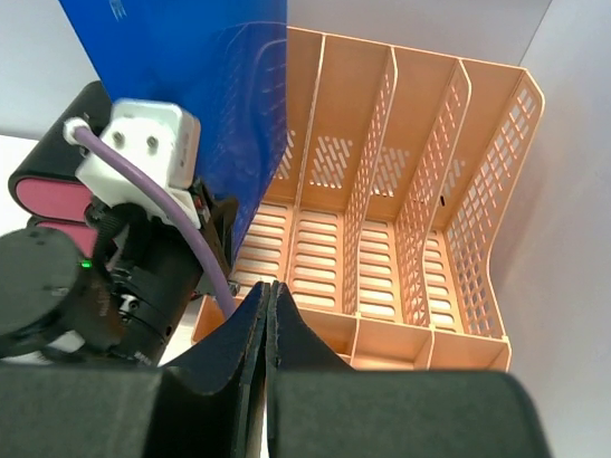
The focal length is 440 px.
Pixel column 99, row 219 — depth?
26.5 cm
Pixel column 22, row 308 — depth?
16.9 cm
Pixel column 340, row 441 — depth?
3.0 cm
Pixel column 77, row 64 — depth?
64.9 cm
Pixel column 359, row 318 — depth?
45.7 cm
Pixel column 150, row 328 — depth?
24.4 cm
